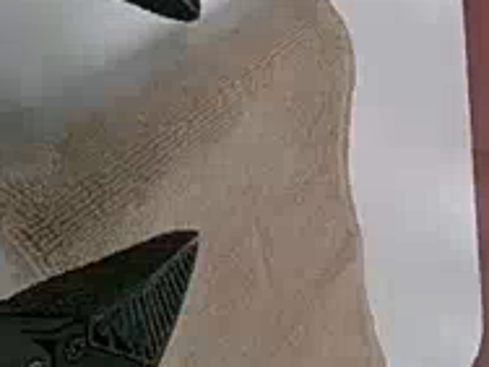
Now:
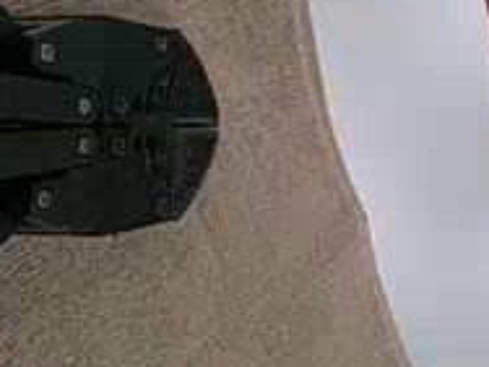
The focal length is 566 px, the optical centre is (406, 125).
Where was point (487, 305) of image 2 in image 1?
[404, 133]
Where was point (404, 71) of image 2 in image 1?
out of view
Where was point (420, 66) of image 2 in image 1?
out of view
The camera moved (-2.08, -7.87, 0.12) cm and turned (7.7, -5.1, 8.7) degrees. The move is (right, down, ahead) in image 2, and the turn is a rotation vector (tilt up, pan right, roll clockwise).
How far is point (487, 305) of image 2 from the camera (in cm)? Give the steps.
In image 1: (404, 133)
Lens distortion: small
Without the rotation = (404, 133) rotated by (-7.7, 5.1, -8.7) degrees = (462, 206)
Disparity in y = 206 - 305 = -99 px
Pixels from centre = 206 - 125 = 81 px
Depth = (focal length * move down - pixels from centre * move ahead) / disparity = (566 * (-7.87) - 81 * 0.12) / (-99) = (-4454.42 - 9.72) / (-99) = -4464.14 / (-99) = 45.1 cm
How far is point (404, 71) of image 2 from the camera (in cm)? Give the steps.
In image 1: out of view, so can't triangulate
Depth by eye ≈ 35.5 cm
